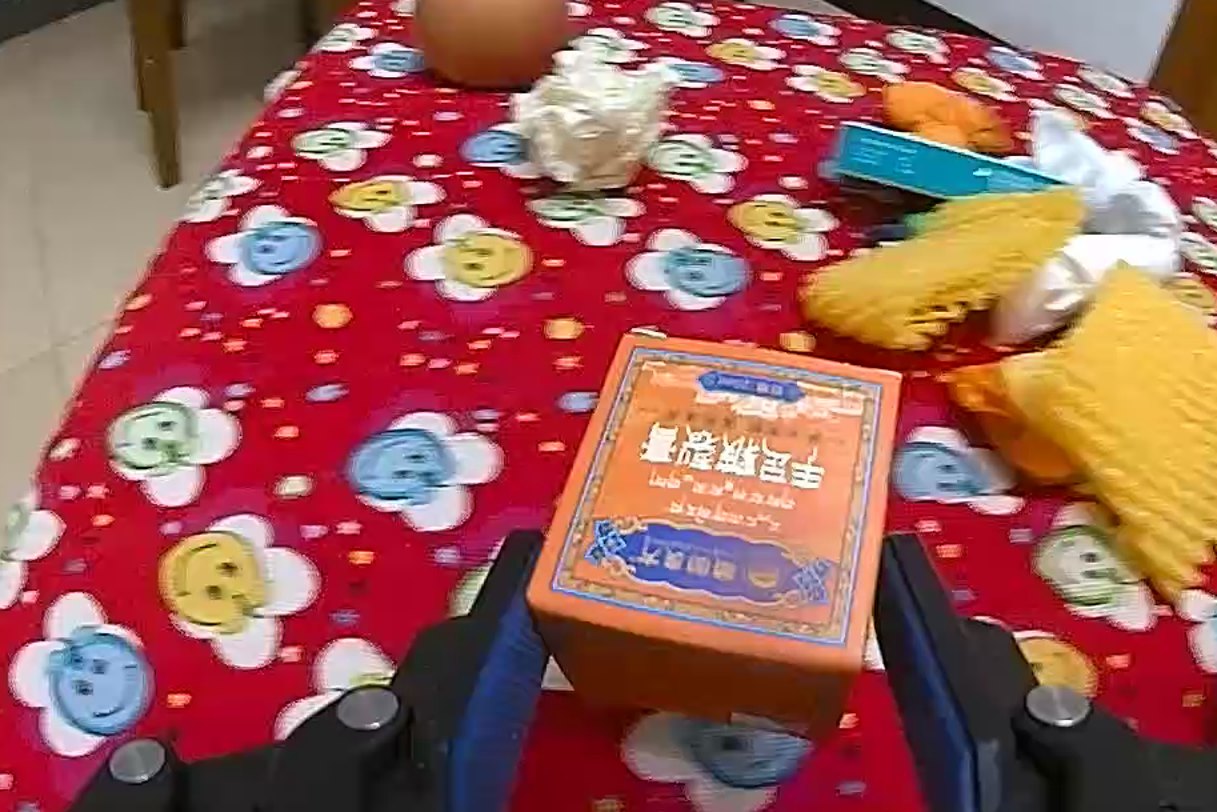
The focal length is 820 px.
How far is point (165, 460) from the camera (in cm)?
18.0
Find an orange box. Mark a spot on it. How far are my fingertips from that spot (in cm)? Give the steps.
Where the fingertips would meet: pixel (723, 555), depth ~ 13.1 cm
Orange box: pixel (707, 568), depth ~ 10.1 cm
Forward = object depth - fingertip depth = 10.1 - 13.1 = -3.0 cm
Right of the fingertips ~ -0.2 cm
Down from the fingertips ~ -0.6 cm
Distance = sqrt(forward**2 + right**2 + down**2) = sqrt((-3.0)**2 + (-0.2)**2 + (-0.6)**2) = 3.1 cm
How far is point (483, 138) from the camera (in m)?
0.321
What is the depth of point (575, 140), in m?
0.273
